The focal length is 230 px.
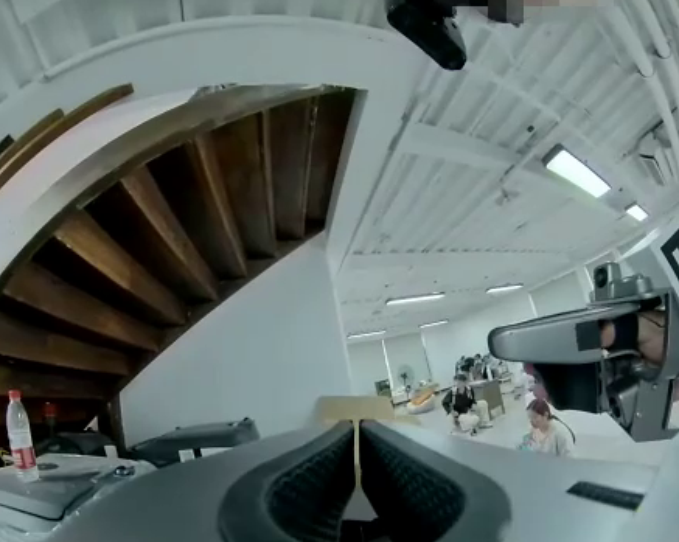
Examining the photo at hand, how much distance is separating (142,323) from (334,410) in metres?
1.344

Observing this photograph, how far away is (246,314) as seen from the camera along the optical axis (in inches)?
64.28

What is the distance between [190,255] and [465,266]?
3.714 meters

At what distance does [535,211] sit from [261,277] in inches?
124.11

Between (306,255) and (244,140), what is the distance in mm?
1146

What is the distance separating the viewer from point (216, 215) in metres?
1.058

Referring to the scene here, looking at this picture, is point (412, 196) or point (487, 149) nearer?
point (487, 149)

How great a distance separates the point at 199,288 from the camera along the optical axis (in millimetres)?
1348

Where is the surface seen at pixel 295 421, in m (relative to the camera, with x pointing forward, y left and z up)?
(1.427, 0.321, -1.054)

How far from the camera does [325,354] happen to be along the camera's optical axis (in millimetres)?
1702

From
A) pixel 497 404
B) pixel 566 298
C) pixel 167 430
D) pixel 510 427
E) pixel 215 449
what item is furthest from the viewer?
pixel 566 298

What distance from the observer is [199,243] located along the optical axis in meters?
1.212

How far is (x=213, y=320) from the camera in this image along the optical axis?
1550mm

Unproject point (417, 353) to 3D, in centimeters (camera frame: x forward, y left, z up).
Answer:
(543.6, -196.1, -204.3)

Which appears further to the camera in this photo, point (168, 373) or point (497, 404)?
point (497, 404)

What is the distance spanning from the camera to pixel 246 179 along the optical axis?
1093 millimetres

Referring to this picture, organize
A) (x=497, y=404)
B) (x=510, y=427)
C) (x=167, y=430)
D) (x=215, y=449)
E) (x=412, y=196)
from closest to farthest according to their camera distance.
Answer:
(x=215, y=449) → (x=167, y=430) → (x=412, y=196) → (x=510, y=427) → (x=497, y=404)

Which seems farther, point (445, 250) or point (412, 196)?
point (445, 250)

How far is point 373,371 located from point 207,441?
464.1 cm

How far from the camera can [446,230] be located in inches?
102.07

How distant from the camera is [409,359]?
5.294m

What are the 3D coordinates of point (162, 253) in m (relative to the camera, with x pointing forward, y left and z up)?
(0.954, 0.814, 0.103)

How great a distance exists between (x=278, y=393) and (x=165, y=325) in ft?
3.061
